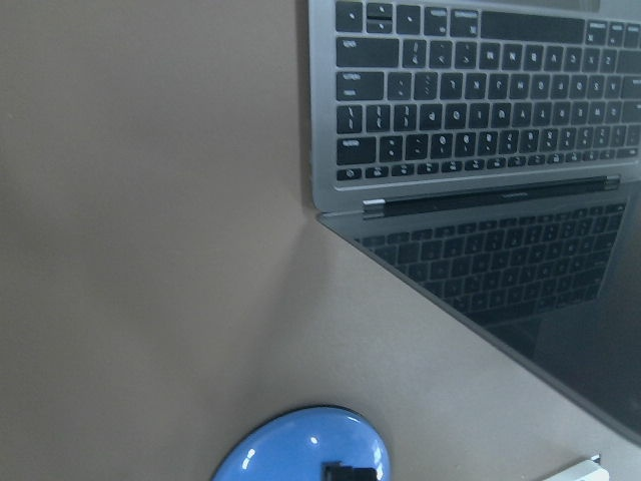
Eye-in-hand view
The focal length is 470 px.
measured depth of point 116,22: 22.2 cm
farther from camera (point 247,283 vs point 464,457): point 464,457
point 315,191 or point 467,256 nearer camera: point 467,256
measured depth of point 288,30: 25.4 cm
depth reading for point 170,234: 25.6 cm
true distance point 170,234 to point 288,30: 12.9 cm
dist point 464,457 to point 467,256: 26.1 cm
